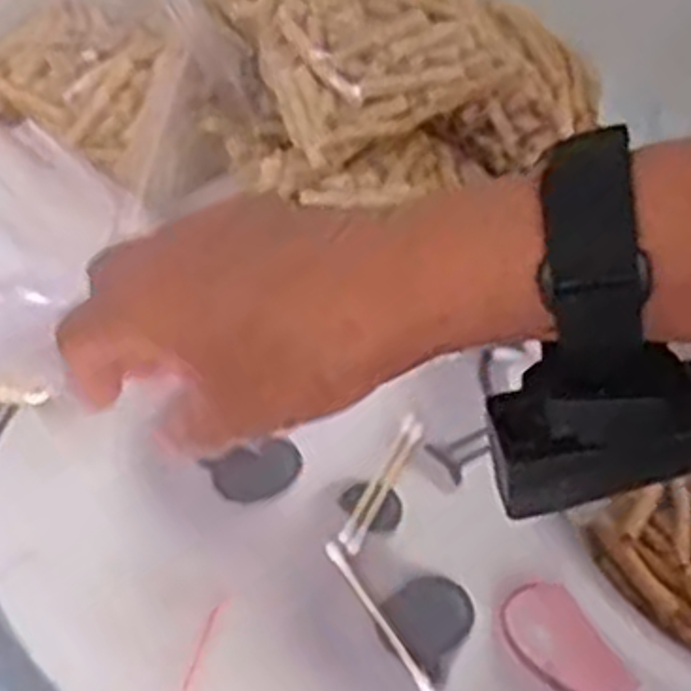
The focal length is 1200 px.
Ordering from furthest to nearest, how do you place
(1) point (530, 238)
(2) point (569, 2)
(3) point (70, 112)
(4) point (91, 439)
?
(2) point (569, 2), (3) point (70, 112), (4) point (91, 439), (1) point (530, 238)

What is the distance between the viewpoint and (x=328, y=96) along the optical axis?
511 mm

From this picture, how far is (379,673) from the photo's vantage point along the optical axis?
1.335 feet

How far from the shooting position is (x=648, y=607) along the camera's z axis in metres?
0.42

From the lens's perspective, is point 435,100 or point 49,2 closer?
point 435,100

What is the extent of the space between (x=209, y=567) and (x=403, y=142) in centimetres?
21.9

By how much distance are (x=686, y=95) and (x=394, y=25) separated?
900mm

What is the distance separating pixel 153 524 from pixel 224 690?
75 mm

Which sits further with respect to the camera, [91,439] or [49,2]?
[49,2]

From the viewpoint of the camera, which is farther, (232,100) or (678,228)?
(232,100)

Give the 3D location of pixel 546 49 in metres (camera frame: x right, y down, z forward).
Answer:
(0.098, -0.144, 0.578)

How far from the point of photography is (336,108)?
0.51 metres

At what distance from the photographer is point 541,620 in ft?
1.38

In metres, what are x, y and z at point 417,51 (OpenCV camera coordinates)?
(0.031, -0.126, 0.511)

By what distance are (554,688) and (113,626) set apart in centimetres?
15.1

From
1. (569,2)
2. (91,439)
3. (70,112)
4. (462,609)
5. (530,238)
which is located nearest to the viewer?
(530,238)

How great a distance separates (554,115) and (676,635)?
0.27 metres

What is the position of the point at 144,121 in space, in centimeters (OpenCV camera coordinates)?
(-8.8, -9.8, 53.3)

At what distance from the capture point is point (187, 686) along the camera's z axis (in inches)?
15.96

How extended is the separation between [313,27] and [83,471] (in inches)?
8.12

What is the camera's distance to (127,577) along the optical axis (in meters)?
0.44

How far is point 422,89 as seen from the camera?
51.4cm

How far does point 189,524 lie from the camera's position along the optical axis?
0.45 m
